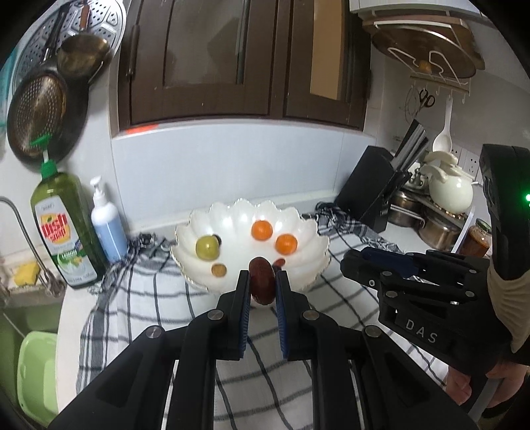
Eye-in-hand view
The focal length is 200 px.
<question>Any idea how wide the green fruit at [207, 247] is? A rough figure will do.</question>
<answer>45 millimetres wide.</answer>
<question>Between the dark red oval fruit at [262, 274] and the scalloped white bowl, what's closest to the camera?</question>
<answer>It looks like the dark red oval fruit is nearer.</answer>
<question>How much distance separates the camera from the green fruit at [207, 247]? A rough figure will do.</question>
<answer>366 millimetres.</answer>
